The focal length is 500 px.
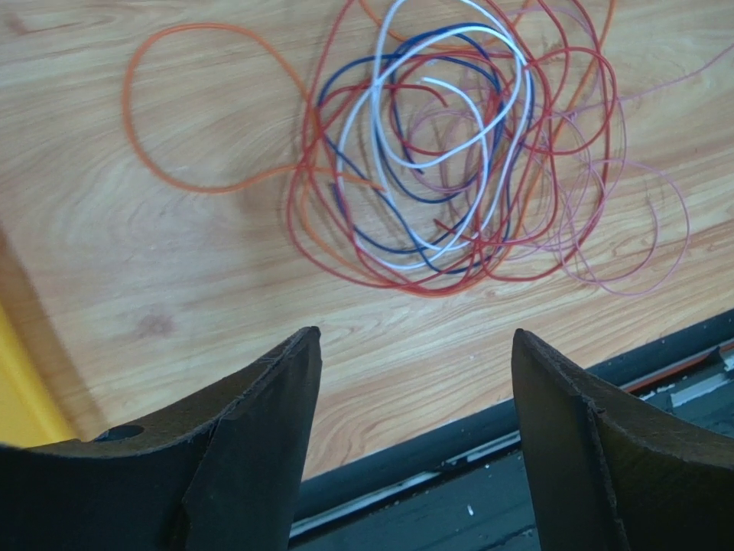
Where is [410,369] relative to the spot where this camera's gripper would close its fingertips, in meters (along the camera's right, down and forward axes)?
(0.012, 0.036, 0.149)

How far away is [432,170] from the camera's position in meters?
0.277

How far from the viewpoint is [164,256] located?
0.255m

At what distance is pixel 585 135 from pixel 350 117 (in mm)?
146

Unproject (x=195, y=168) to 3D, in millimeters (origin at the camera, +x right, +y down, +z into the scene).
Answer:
(-82, -52, 251)

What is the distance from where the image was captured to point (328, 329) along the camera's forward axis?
281 millimetres

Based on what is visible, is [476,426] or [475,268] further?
[476,426]

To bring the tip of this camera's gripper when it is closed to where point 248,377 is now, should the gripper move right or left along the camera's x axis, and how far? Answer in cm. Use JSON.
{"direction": "left", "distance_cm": 3.9}

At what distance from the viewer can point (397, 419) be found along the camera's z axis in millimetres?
302

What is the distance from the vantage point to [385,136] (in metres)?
0.267

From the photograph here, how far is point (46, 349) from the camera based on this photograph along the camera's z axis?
25.2 cm

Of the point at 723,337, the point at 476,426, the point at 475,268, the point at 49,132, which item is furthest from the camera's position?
the point at 723,337

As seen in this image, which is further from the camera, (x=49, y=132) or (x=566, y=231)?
(x=566, y=231)

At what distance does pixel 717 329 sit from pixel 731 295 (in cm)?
2.8

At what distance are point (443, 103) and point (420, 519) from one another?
25.8 centimetres

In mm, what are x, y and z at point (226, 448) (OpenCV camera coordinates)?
(-22, 27, 79)

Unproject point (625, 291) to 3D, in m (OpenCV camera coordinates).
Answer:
(0.177, 0.011, 0.323)

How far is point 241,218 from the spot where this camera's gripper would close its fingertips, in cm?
14.5

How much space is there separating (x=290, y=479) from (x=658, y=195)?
0.307 meters

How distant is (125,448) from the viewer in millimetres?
66

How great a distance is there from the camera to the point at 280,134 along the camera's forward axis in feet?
0.841

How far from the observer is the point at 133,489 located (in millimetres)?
54

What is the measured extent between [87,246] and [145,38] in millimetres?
99

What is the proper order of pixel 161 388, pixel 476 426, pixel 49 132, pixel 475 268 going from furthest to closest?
pixel 476 426
pixel 475 268
pixel 161 388
pixel 49 132

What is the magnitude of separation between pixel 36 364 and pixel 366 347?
0.162 meters

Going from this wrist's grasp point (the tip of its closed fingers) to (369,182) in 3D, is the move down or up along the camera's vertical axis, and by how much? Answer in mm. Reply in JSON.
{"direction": "up", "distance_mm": 70}

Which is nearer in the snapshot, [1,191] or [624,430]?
[624,430]
